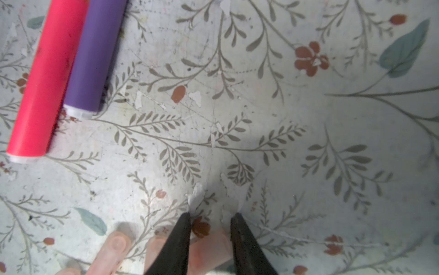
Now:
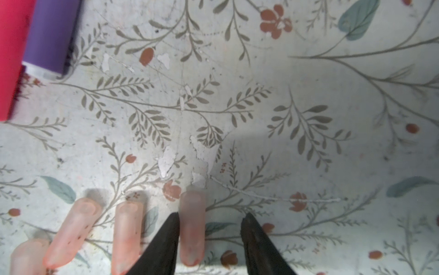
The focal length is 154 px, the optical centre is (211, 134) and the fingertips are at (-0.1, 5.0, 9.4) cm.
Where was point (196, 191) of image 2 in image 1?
[225, 228]
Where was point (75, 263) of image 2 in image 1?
out of view
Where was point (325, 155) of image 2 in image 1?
[363, 197]
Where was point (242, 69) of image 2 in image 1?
[275, 107]
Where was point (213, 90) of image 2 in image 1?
[245, 128]
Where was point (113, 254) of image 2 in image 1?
out of view
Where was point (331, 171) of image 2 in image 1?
[371, 214]
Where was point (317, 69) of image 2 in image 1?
[356, 107]
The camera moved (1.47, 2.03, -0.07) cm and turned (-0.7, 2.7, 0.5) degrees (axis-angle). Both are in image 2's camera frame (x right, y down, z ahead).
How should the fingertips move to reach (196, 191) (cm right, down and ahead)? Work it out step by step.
Match in image 1: (225, 228)
Lens distortion: small
Corrected for the turn = (225, 228) rotated by (0.7, -2.7, -0.5) degrees = (218, 225)
Parallax in y = 225 - 191 = 34 px
Pixels from centre = 225 - 134 = 91 px
Depth = (focal length * move down - pixels from centre * move ahead) / parallax = (154 * 2.03 - 91 * (-0.07)) / 34 = (312.62 - (-6.37)) / 34 = 318.99 / 34 = 9.4 cm
Right of the camera: about -0.9 cm
Down from the camera: about 3.2 cm
Offset = (right, down, depth) - fingertips = (-0.9, 3.2, 9.4) - (-0.1, 5.0, 9.4) = (-0.8, -1.8, 0.0) cm
If I closed now, would that point be between the fingertips? maybe
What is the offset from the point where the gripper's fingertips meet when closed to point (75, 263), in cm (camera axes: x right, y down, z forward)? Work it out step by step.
Match in image 1: out of view, so can't triangulate
Depth by eye: about 10.3 cm
Right of the camera: about -9.2 cm
Down from the camera: about 8.1 cm
Offset = (right, down, depth) - fingertips = (-9.2, 8.1, 10.3) - (-0.1, 5.0, 9.4) = (-9.1, 3.1, 0.9) cm
If I closed now, would that point be between the fingertips? no
